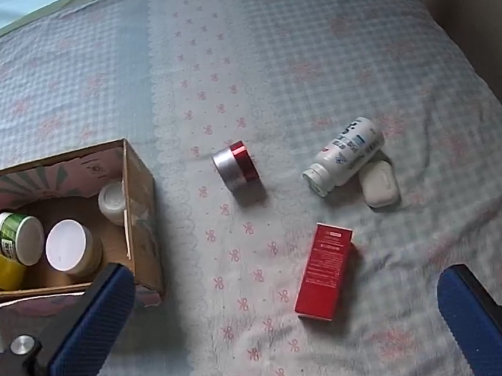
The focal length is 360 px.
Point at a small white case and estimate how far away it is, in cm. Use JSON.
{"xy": [381, 185], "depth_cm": 43.0}
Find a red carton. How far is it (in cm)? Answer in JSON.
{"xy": [325, 279], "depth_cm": 36.4}
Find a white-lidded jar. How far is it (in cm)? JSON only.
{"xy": [70, 247], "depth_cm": 38.4}
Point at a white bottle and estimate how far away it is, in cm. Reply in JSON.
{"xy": [346, 155], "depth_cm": 42.0}
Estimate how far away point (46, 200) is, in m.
0.450
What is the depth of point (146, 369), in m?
0.352
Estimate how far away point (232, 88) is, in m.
0.524
